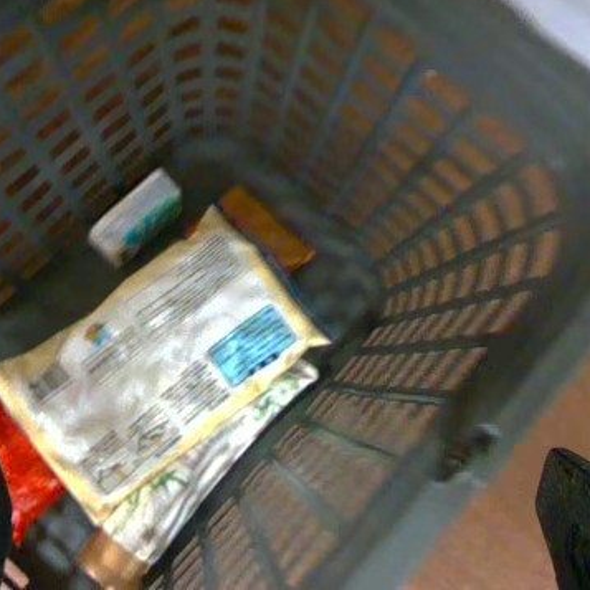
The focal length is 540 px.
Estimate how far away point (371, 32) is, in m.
0.277
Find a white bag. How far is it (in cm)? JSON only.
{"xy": [161, 384], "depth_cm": 37.5}
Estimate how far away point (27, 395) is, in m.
0.360
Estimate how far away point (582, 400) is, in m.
0.507
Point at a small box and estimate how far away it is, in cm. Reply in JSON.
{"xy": [139, 218], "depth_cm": 40.4}
